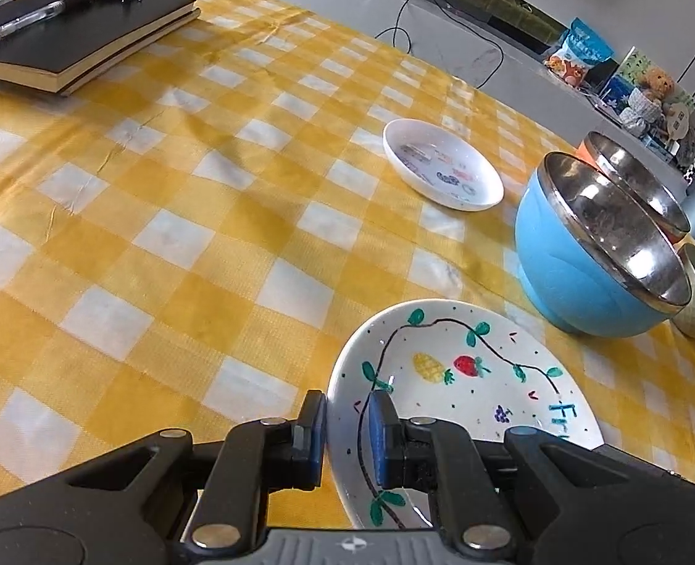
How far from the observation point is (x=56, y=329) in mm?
147

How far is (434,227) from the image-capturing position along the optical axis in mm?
280

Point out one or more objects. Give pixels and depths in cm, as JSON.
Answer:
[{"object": "yellow checked tablecloth", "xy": [103, 225], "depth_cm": 18.5}, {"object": "pen", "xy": [33, 18], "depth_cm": 23.3}, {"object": "black notebook", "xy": [61, 34], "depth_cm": 23.9}, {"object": "small white dish", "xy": [442, 171], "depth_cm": 32.6}, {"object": "painted fruit plate", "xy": [465, 393], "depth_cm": 19.4}]

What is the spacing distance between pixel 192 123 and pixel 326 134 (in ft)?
0.302

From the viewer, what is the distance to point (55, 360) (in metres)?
0.140

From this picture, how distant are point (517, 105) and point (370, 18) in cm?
57.9

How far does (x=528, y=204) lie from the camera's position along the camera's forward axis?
0.809ft

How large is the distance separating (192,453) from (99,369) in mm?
78

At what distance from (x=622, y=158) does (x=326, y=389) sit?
37.5 cm

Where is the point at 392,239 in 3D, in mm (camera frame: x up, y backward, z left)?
(23, -251, -24)

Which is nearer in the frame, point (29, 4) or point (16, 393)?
point (16, 393)

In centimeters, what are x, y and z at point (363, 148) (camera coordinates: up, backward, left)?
(9.3, -31.1, -1.1)

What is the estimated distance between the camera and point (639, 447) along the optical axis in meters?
0.224

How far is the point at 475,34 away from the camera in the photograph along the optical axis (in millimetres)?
1325

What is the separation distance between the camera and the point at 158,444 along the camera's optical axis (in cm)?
8.7

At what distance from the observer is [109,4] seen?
11.47 inches

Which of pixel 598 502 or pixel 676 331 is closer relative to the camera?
pixel 598 502

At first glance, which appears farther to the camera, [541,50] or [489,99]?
[541,50]
